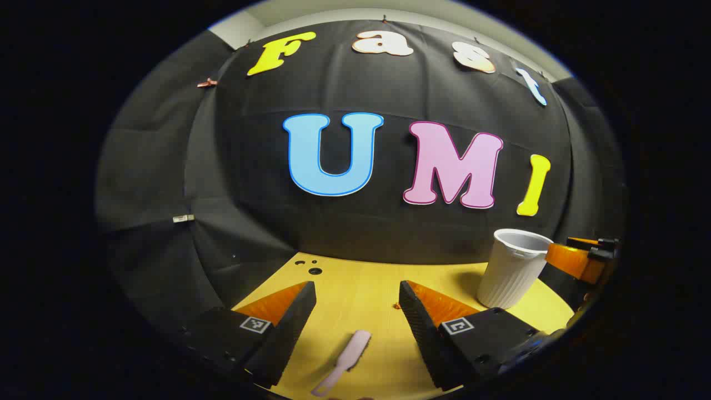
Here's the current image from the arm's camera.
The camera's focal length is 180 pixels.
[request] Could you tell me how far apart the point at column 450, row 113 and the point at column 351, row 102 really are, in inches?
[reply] ~13.4in
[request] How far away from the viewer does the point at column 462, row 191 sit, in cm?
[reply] Estimated at 52.4cm.
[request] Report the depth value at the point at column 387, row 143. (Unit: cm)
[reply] That's 52.8cm.
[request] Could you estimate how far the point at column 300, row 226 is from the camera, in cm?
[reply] The camera is 65.9cm from the point at column 300, row 226.
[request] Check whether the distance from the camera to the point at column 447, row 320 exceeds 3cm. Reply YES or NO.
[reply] YES
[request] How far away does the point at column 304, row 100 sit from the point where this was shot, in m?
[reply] Depth: 0.505m.
